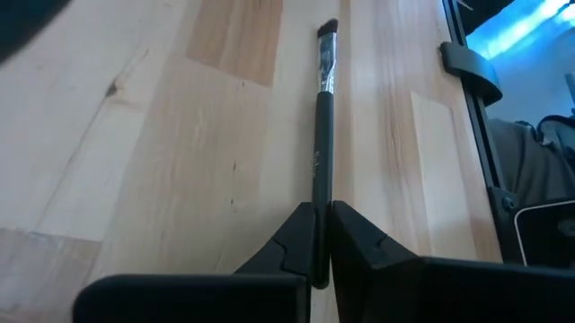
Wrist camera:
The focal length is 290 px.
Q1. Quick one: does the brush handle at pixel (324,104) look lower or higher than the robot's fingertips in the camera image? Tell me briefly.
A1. In the camera image, the brush handle at pixel (324,104) appears higher than the robot's fingertips.

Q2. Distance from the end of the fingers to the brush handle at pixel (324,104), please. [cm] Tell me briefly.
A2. Estimated at 5.1 cm.

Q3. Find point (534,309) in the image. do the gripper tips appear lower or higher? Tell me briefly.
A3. In the image, the gripper tips appear higher than point (534,309).

